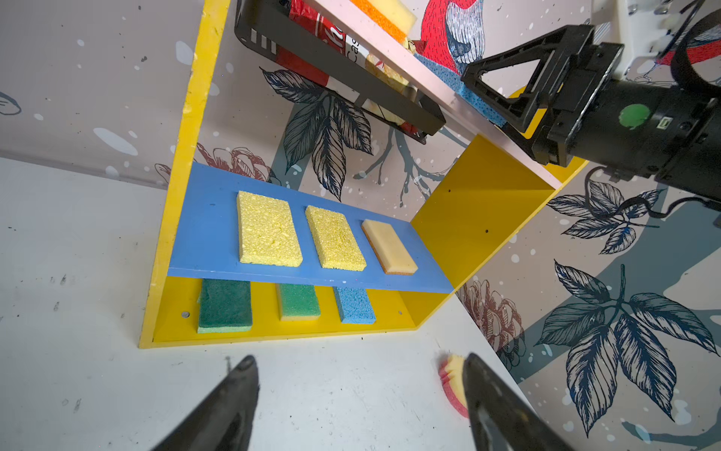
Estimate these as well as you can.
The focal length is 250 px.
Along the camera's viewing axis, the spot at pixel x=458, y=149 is 82.2 cm out.
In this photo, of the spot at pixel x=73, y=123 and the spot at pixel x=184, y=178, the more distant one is the spot at pixel x=73, y=123.
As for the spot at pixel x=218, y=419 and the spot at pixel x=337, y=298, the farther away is the spot at pixel x=337, y=298.
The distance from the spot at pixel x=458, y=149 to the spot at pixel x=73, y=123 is 90.4 cm.
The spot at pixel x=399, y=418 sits 42.2 cm from the camera.
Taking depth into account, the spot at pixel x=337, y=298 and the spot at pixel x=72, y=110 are 55.2 cm apart.
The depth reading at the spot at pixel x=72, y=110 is 42.5 cm.
